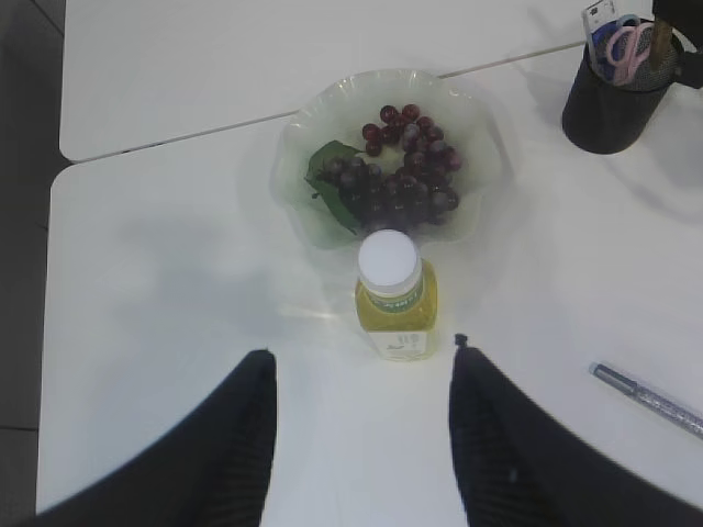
how much to nudge the hand left or right for the bottle @ (397, 286)
=> right 0.9 inches
What's the forward offset of the bottle @ (397, 286) from the fingertips along the tool axis?
=> 7.9 inches
